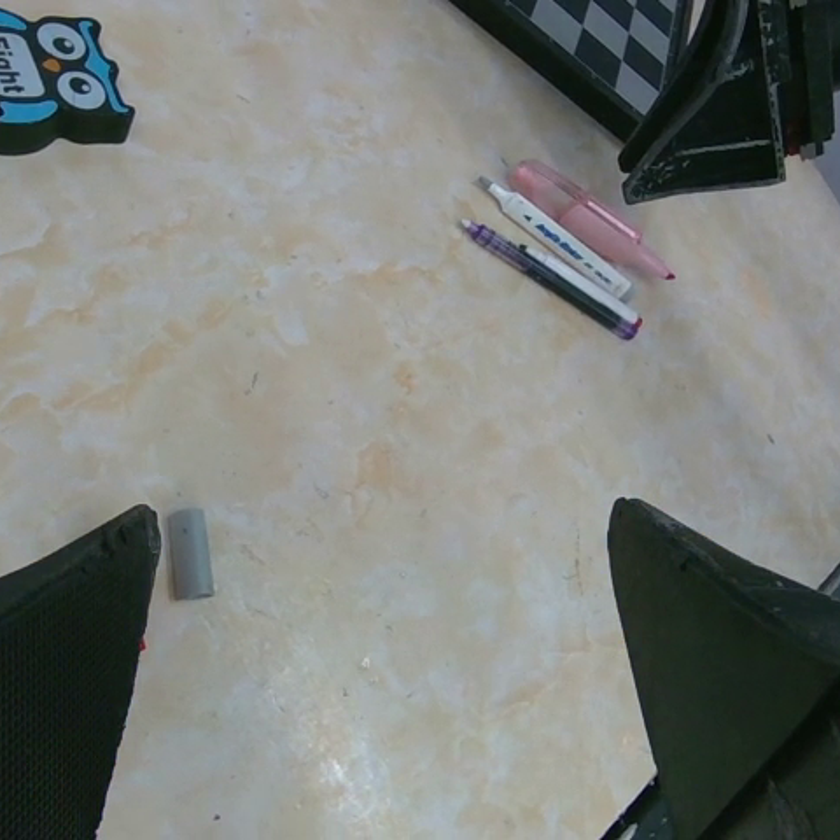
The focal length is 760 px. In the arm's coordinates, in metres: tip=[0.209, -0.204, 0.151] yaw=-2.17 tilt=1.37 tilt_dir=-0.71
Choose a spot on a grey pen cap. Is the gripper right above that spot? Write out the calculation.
Grey pen cap: pixel (188, 520)
Going straight down, the gripper lands at: (196, 637)
Offset right in the picture ≈ -0.010 m
Offset up in the picture ≈ 0.037 m
Picture right, in the arm's axes = (cos(yaw), sin(yaw)) = (cos(-2.17), sin(-2.17)) = (-0.564, -0.826)
Picture up, in the arm's axes = (-sin(yaw), cos(yaw)) = (0.826, -0.564)
Move = offset right · picture right + offset up · picture up = -0.010 · (-0.564, -0.826) + 0.037 · (0.826, -0.564) = (0.036, -0.013) m
Goal = tip + move = (0.209, -0.204) + (0.036, -0.013) = (0.245, -0.217) m
Length of the move = √(0.036² + (-0.013)²) = 0.038 m
Lined up (within 0.02 m)? 0.038 ≥ 0.02, so no
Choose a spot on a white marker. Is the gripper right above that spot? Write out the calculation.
White marker: pixel (517, 209)
Going straight down, the gripper lands at: (196, 637)
Offset right in the picture ≈ 0.145 m
Offset up in the picture ≈ 0.240 m
Picture right, in the arm's axes = (cos(yaw), sin(yaw)) = (cos(-2.17), sin(-2.17)) = (-0.564, -0.826)
Picture up, in the arm's axes = (-sin(yaw), cos(yaw)) = (0.826, -0.564)
Move = offset right · picture right + offset up · picture up = 0.145 · (-0.564, -0.826) + 0.240 · (0.826, -0.564) = (0.116, -0.255) m
Goal = tip + move = (0.209, -0.204) + (0.116, -0.255) = (0.325, -0.459) m
Length of the move = √(0.116² + (-0.255)²) = 0.280 m
Lined up (within 0.02 m)? 0.280 ≥ 0.02, so no
